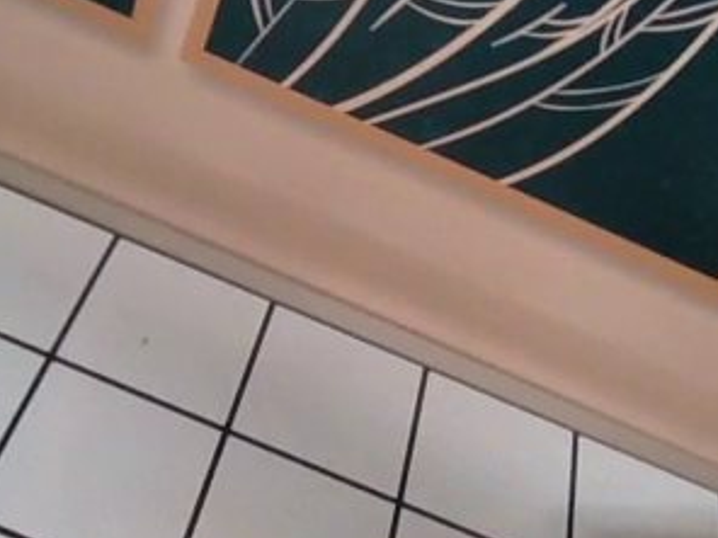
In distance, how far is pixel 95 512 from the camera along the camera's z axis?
0.437 meters

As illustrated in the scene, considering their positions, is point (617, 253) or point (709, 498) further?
point (709, 498)

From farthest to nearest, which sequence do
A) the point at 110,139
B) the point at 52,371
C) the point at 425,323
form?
the point at 425,323, the point at 110,139, the point at 52,371

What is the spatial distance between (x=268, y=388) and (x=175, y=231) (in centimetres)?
11.9

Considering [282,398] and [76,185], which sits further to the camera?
[76,185]

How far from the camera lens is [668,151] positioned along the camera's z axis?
0.505m

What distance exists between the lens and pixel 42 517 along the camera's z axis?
42.5cm

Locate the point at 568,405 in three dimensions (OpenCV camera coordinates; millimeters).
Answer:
(128, 85, 607)

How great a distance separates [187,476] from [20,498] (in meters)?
0.084

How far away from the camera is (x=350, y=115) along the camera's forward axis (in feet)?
1.718

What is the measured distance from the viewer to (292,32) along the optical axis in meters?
0.498

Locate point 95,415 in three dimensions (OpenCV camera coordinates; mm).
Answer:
(-133, 74, 472)

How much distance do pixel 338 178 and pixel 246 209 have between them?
0.063m

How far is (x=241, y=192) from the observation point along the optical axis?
56.8 cm

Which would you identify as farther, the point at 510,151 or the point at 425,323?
the point at 425,323

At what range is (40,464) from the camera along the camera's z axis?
44.2 cm

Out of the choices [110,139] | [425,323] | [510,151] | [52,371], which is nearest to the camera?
[52,371]

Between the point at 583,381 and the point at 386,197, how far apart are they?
0.573 ft

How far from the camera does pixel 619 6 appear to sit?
46.1 centimetres

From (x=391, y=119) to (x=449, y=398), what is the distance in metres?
0.168

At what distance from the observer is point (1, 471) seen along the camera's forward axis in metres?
0.432

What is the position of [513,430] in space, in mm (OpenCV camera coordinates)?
(90, 96, 575)

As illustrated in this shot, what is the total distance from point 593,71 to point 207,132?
207 millimetres
